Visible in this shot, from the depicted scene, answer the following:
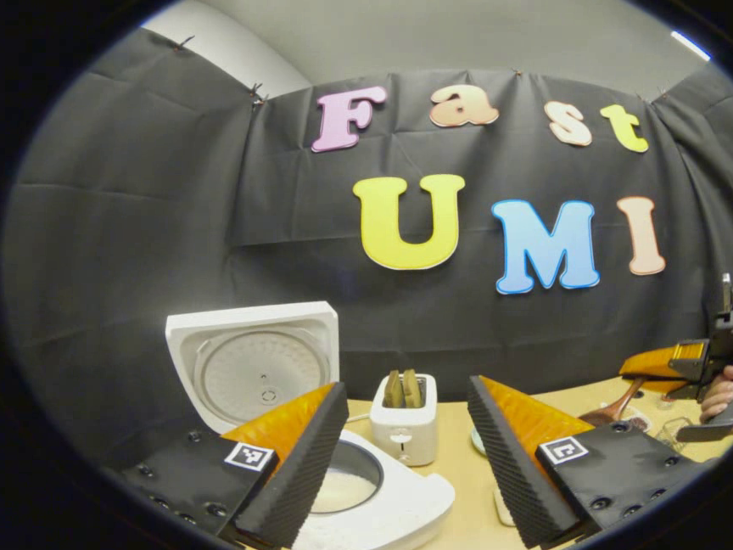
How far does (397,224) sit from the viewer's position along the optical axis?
0.834 meters

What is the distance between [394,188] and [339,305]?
46.7 centimetres

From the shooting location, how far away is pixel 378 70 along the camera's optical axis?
1.891m

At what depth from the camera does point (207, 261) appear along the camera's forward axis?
0.840m

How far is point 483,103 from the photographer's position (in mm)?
743

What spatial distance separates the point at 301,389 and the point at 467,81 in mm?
1225

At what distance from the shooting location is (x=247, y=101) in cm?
94.8

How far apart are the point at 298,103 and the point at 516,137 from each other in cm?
92.2

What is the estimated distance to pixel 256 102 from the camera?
39.42 inches

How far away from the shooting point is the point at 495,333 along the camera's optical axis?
0.753 m

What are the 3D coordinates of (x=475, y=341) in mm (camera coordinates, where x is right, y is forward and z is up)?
(333, 770, -240)

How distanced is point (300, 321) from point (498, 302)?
2.025ft

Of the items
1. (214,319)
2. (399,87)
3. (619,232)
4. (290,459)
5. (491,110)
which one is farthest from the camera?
(399,87)

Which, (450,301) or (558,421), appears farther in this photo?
(450,301)

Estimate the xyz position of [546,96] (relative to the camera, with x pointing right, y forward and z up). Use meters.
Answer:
(0.676, 0.653, 0.799)

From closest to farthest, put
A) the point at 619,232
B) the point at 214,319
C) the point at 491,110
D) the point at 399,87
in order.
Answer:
1. the point at 214,319
2. the point at 619,232
3. the point at 491,110
4. the point at 399,87

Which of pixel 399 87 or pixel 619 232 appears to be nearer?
pixel 619 232

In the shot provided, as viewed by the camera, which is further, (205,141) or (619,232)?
(205,141)

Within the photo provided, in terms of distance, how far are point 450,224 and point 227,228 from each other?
806 mm

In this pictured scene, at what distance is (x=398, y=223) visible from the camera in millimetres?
834

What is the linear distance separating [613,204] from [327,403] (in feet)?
3.432

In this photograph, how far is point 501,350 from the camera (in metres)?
0.746

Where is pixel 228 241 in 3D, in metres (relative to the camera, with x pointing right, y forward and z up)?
(-0.532, 0.936, 0.138)
